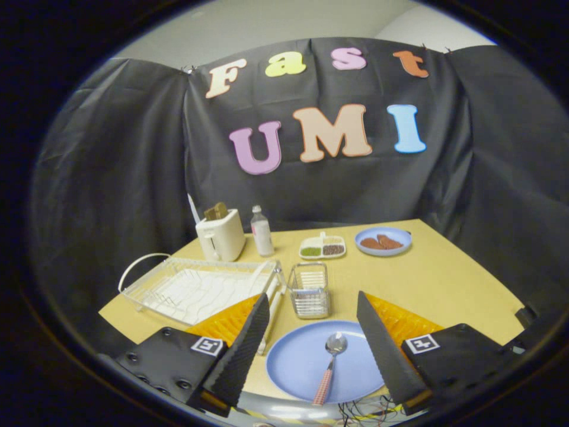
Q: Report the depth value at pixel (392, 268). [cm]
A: about 44.0 cm
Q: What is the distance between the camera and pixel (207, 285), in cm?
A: about 49.2 cm
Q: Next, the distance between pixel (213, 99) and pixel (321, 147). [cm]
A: about 74.3 cm
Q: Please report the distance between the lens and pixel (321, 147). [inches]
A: about 33.3 in
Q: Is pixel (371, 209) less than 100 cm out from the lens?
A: yes
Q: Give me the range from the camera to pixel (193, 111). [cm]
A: about 93.7 cm
